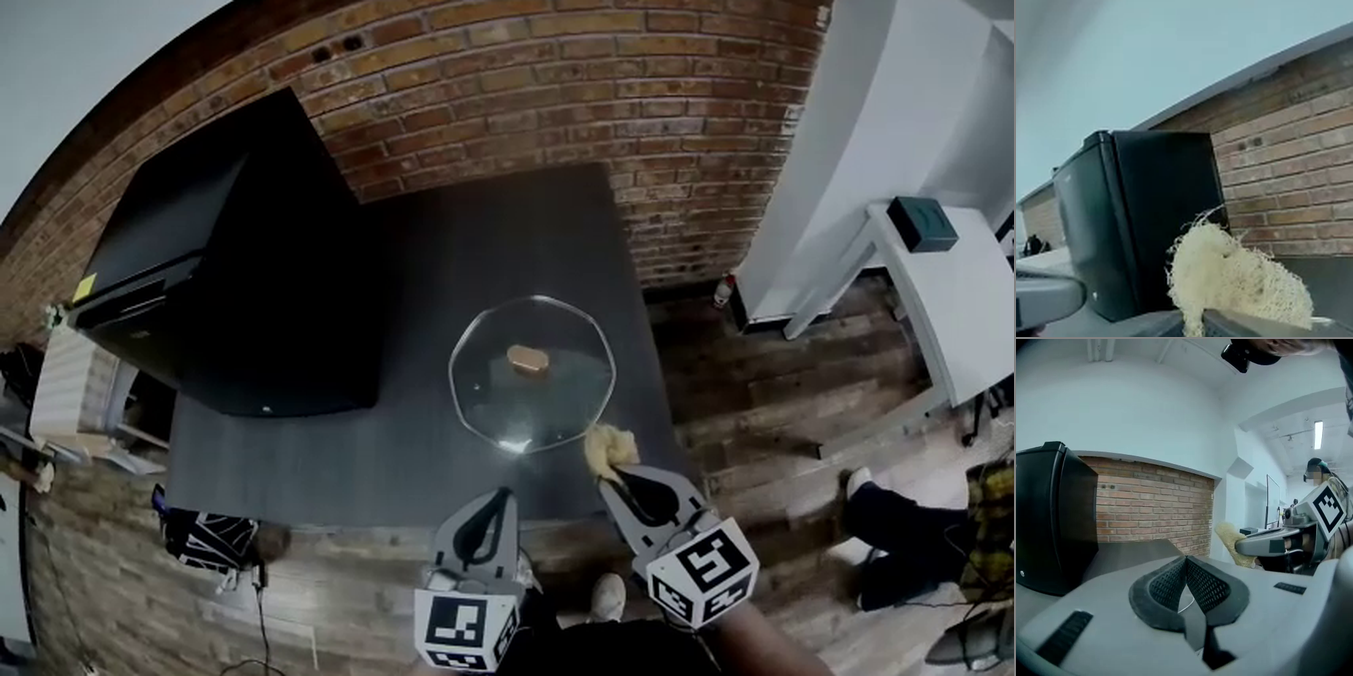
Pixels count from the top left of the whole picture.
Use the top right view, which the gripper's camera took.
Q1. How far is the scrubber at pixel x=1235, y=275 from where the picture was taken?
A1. 107 millimeters.

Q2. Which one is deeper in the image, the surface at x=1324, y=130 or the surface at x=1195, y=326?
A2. The surface at x=1324, y=130.

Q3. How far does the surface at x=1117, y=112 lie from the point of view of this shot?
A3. 1310 millimeters.

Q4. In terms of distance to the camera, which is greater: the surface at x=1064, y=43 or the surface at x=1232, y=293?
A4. The surface at x=1064, y=43.

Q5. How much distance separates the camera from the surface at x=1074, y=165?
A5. 627 millimeters.

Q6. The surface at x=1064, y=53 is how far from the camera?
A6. 1807 millimeters.

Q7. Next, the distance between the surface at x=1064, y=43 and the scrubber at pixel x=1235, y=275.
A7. 2242 millimeters.

